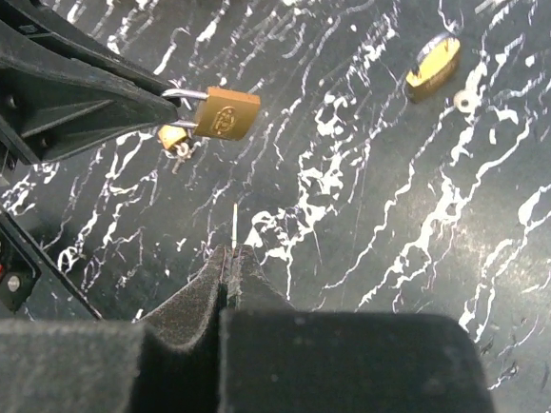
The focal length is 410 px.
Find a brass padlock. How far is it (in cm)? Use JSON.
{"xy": [227, 113], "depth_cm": 23.5}
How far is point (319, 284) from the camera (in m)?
0.379
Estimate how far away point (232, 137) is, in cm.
25.1
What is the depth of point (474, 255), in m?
0.330
